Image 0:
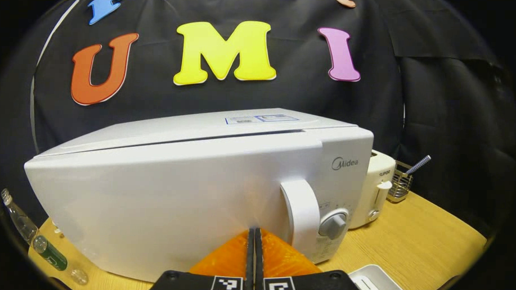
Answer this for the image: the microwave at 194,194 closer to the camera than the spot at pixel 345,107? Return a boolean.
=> true
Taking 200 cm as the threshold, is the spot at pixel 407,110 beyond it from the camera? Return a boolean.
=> false
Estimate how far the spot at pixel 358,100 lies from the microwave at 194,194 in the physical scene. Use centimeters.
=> 76.7 cm
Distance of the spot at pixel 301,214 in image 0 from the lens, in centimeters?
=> 11.6 cm
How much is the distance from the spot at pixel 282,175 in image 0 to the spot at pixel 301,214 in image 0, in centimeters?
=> 3.6 cm
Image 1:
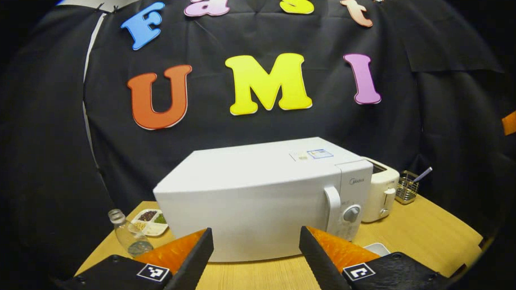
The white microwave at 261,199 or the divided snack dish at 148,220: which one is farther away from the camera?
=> the divided snack dish
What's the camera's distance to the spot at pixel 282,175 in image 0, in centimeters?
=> 13.0 cm
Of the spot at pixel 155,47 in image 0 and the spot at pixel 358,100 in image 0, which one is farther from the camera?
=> the spot at pixel 358,100 in image 0
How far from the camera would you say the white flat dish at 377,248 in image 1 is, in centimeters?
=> 26.4 cm
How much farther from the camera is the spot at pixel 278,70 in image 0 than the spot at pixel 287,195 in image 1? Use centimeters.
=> 31.4 cm
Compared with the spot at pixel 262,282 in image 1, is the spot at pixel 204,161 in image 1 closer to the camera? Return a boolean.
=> false
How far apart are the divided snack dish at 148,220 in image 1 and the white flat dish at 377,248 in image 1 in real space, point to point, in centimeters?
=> 66.4 cm
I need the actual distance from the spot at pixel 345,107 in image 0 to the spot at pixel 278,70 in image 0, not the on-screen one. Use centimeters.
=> 31.5 cm
